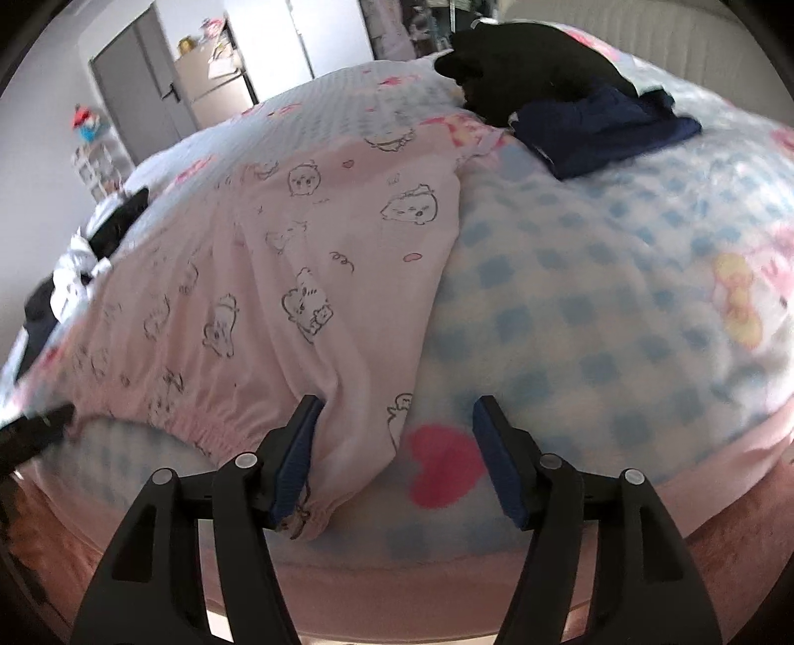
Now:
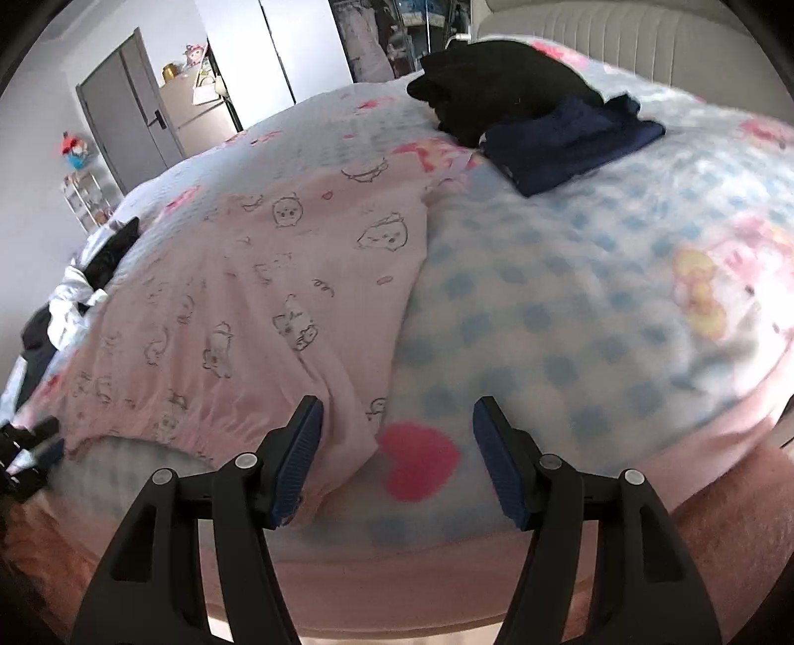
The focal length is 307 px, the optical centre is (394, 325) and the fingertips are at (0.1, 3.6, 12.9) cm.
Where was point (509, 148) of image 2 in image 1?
[543, 127]
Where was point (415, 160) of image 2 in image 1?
[443, 132]
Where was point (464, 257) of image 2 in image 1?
[501, 237]
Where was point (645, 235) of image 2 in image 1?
[685, 233]
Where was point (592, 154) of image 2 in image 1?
[628, 143]
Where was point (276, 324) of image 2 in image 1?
[286, 302]
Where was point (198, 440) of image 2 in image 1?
[194, 428]
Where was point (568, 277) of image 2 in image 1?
[612, 267]
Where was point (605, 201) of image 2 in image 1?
[643, 192]
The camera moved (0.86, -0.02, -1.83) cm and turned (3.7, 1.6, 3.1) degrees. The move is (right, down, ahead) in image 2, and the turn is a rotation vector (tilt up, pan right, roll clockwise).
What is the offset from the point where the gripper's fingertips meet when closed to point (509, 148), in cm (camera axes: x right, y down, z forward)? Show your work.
Same point in image 1: (543, 127)
Lens distortion: too large to triangulate
Depth by eye ~ 24.9 cm
Right of the camera ~ 11.3 cm
Down from the camera ~ -17.4 cm
From the fingertips = (right, down, depth) - fingertips = (11.3, -17.4, 24.9) - (0.1, 3.6, 12.9) = (11.2, -21.0, 12.0) cm
Between the fingers? no
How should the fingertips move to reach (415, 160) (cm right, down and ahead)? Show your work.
Same point in image 1: (443, 132)
Lens distortion: too large to triangulate
Depth by eye ~ 24.2 cm
Right of the camera ~ 1.8 cm
Down from the camera ~ -14.5 cm
From the fingertips = (right, down, depth) - fingertips = (1.8, -14.5, 24.2) - (0.1, 3.6, 12.9) = (1.7, -18.1, 11.3) cm
Between the fingers? no
